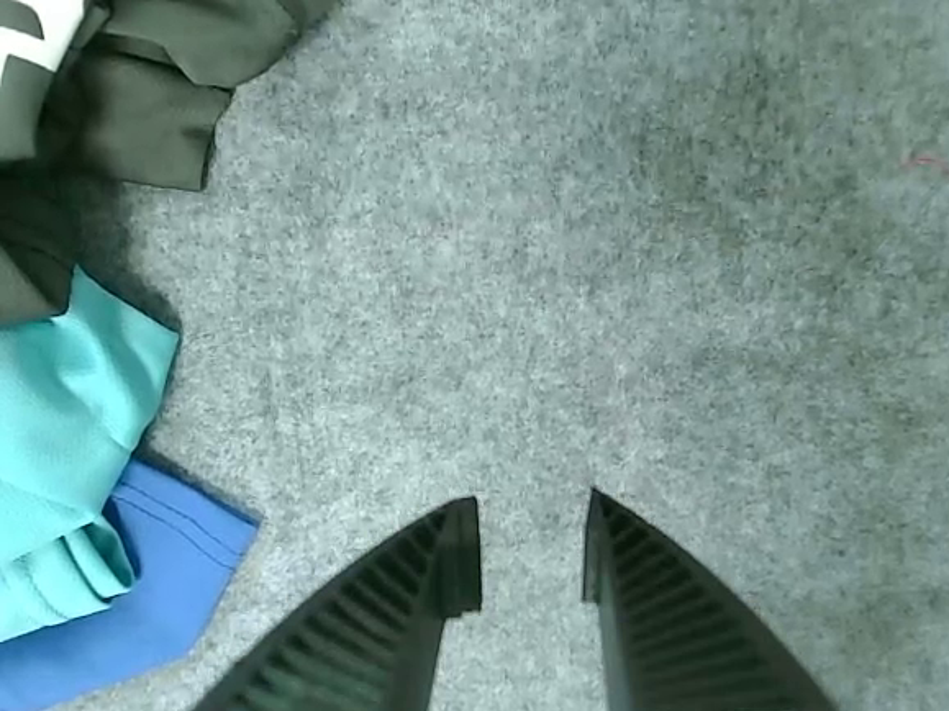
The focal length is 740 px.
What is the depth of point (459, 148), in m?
0.213
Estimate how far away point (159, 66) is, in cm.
19.7
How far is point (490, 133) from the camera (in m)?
0.211
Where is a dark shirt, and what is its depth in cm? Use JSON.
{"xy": [141, 81], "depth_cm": 19.8}
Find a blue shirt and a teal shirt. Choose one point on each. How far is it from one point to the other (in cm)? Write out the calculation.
Blue shirt: at (141, 597), depth ~ 24.6 cm
Teal shirt: at (66, 441), depth ~ 21.1 cm
Difference in the image plane ~ 5.4 cm
Depth difference = 24.6 - 21.1 = 3.5 cm
Straight-line distance = sqrt(difference in the image plane**2 + depth difference**2) = sqrt(5.4**2 + 3.5**2) = 6.4 cm
